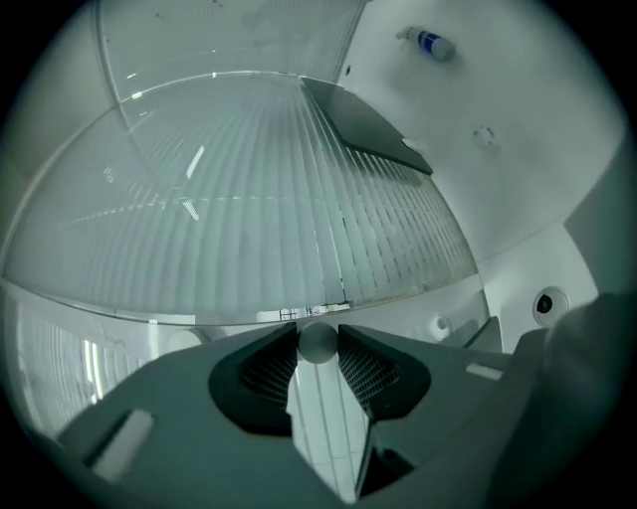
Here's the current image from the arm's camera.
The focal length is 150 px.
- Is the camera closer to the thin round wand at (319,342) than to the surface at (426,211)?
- yes
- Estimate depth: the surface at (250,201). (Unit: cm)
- approximately 17.9 centimeters
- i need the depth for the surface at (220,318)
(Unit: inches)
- approximately 4.7 inches
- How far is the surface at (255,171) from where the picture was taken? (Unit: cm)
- approximately 20.2 centimeters
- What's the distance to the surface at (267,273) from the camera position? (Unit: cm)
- approximately 14.7 centimeters
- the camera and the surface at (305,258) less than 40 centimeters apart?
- yes
